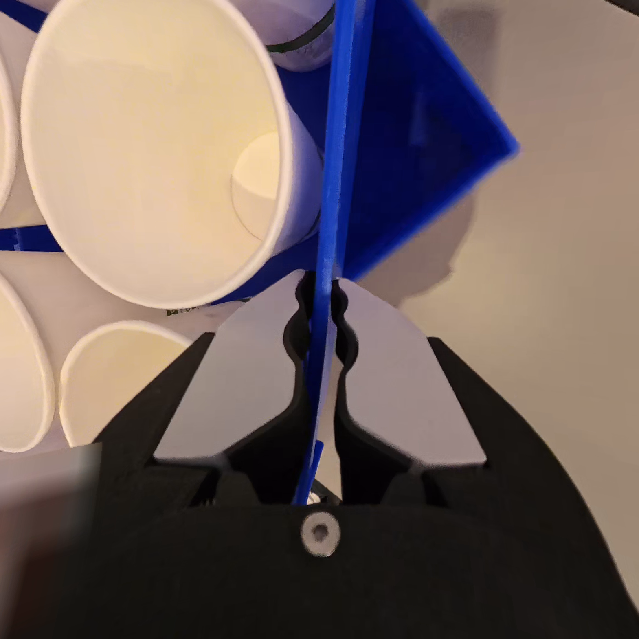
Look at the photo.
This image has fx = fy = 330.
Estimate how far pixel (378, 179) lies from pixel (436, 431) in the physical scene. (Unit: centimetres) Around 25.5 centimetres.
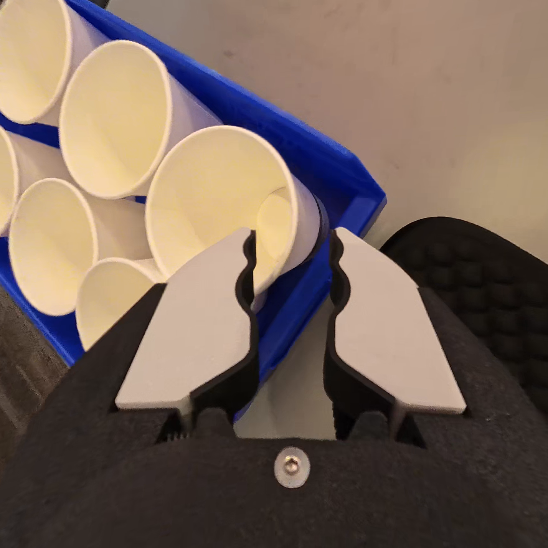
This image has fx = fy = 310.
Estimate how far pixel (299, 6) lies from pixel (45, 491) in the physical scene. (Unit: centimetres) Around 31.3 centimetres.
